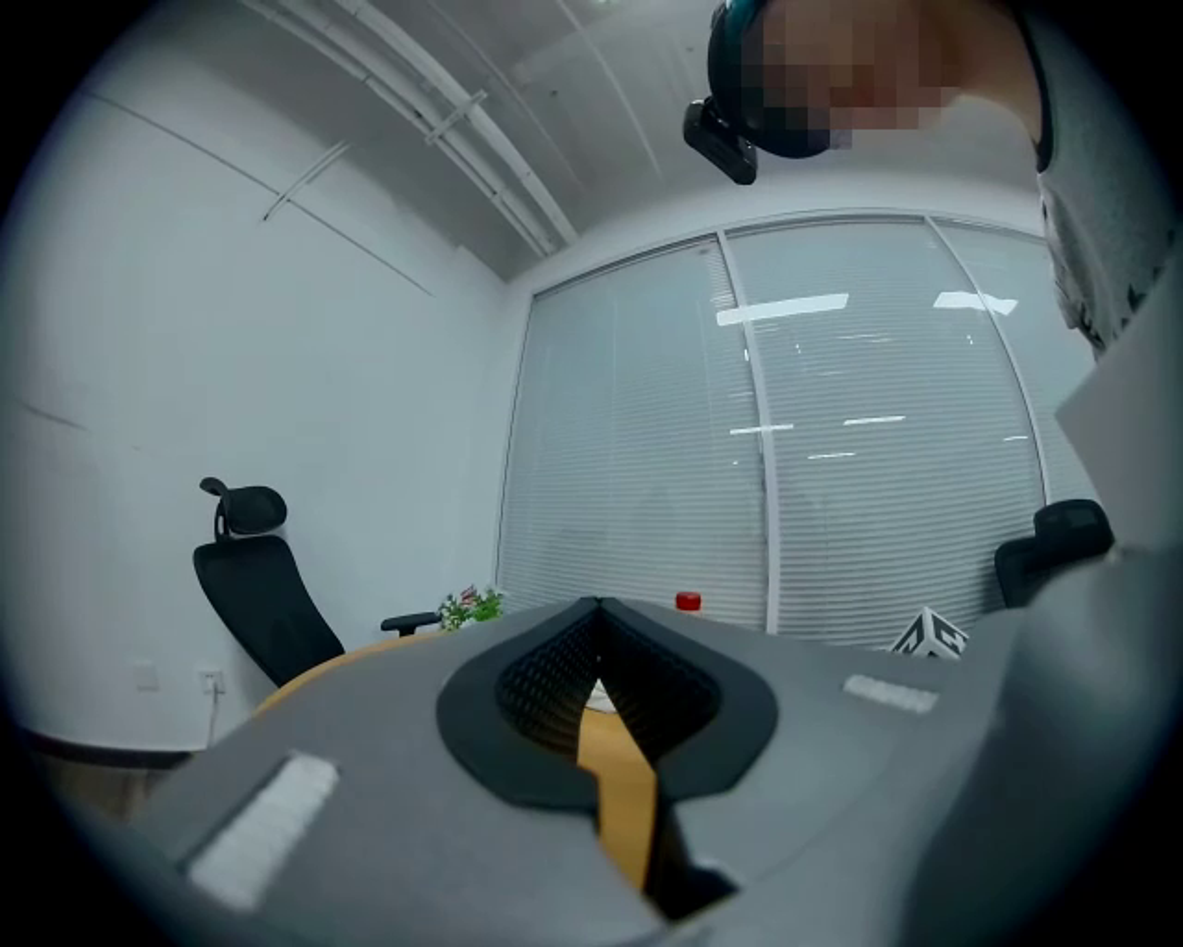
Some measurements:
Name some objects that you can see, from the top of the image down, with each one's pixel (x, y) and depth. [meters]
- red bottle cap: [686, 602]; 0.316 m
- green potted plant: [472, 605]; 0.470 m

